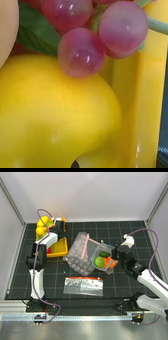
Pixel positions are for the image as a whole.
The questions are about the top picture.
[request] Depth-wise, the yellow tray located at x=137, y=126 or the yellow apple located at x=35, y=135: which comes first?
[reply] The yellow apple.
[request] Give me the range from the camera to the spot at x=166, y=6. Use mm.
[reply] 131 mm.
[request] camera to the spot at x=54, y=121 distance pls
Use mm.
[reply] 107 mm.
[request] What depth does the camera see the spot at x=155, y=117 at (mm)?
[reply] 132 mm.
